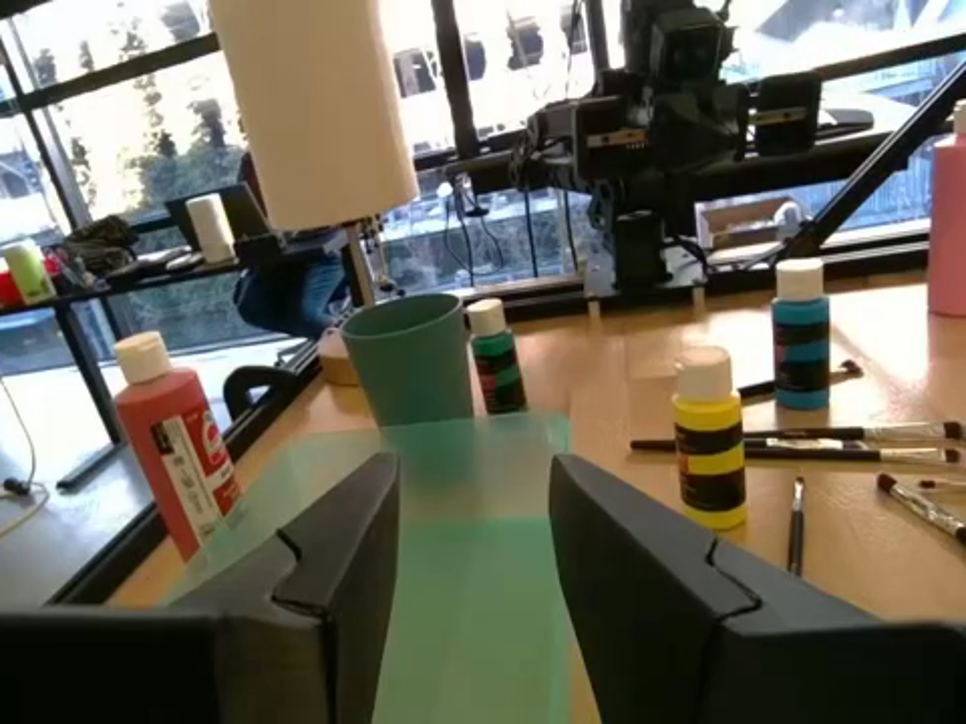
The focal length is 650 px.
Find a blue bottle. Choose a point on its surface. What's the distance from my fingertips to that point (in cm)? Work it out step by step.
Where the fingertips would meet: pixel (473, 482), depth ≈ 11.0 cm
Blue bottle: pixel (801, 308), depth ≈ 42.3 cm
Ahead = object depth − fingertip depth = 42.3 − 11.0 = 31.3 cm
Right of the fingertips ≈ 24.5 cm
Down from the fingertips ≈ -5.8 cm
Total distance = √(ahead² + right² + down²) = √(31.3² + 24.5² + (-5.8)²) = 40.2 cm
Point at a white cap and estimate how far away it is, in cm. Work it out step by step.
Location: (139, 350)
Opposite edges: (119, 365), (166, 349)
Size in pixels = √((166 − 119)² + (365 − 349)²) = 50 px
Physical size ≈ 2.7 cm
Depth = focal length × physical size / size in pixels = 650 × 2.7 / 50 = 35.1 cm
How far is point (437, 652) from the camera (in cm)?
32.2
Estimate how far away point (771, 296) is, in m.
0.653
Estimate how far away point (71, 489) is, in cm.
270.2
